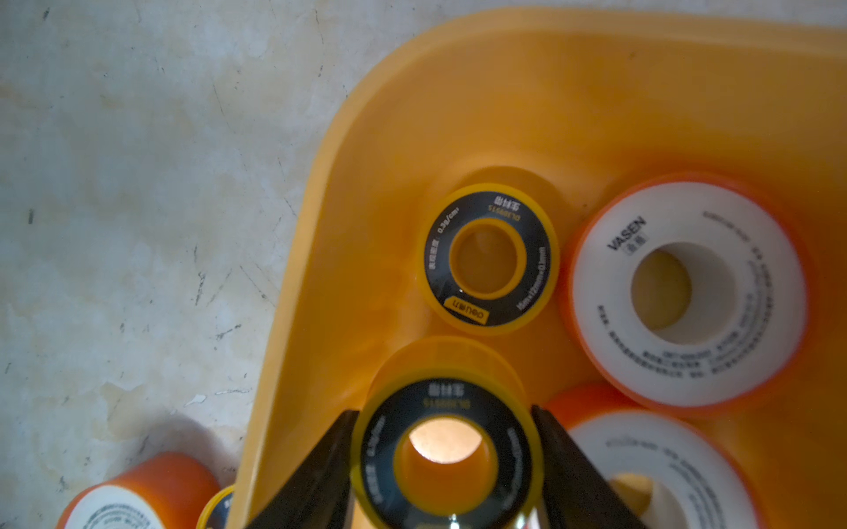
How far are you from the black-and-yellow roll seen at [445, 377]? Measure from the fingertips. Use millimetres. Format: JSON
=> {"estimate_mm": 30}
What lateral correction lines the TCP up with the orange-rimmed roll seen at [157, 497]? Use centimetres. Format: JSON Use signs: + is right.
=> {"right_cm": -12}
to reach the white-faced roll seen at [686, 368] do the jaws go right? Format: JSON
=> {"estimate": true}
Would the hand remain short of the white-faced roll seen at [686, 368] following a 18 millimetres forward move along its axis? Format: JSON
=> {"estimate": false}
